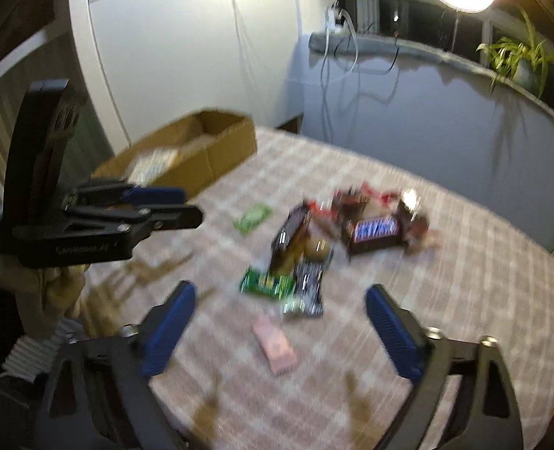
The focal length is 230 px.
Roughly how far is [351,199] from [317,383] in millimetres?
186

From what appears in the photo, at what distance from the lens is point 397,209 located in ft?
0.79

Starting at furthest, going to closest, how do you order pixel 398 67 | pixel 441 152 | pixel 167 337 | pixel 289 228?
1. pixel 441 152
2. pixel 398 67
3. pixel 289 228
4. pixel 167 337

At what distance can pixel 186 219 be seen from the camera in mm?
164

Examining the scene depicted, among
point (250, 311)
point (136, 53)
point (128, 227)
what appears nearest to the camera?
point (128, 227)

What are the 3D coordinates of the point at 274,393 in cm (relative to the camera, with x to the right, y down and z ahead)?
(-0.3, 13.2, 14.3)

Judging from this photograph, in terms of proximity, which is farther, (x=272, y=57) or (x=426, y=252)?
(x=272, y=57)

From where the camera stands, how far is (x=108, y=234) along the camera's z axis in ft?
0.32

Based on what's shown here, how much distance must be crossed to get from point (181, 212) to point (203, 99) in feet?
1.47

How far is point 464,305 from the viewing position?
0.16 metres

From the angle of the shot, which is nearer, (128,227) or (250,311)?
(128,227)

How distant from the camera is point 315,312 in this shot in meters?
0.18

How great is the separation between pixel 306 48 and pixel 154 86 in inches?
20.99

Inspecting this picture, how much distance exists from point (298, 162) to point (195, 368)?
0.31 meters

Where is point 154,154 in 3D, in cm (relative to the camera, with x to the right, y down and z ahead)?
(-20.7, -11.8, 33.0)

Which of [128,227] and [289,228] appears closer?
[128,227]

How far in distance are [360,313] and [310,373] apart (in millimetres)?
69

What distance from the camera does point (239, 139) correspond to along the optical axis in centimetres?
32.9

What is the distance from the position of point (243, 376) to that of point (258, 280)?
0.09m

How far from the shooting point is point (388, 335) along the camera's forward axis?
79 millimetres

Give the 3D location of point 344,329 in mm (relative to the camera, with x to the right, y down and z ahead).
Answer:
(58, 90, 175)

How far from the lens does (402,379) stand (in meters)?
0.14

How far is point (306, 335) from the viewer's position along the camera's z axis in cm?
17.5
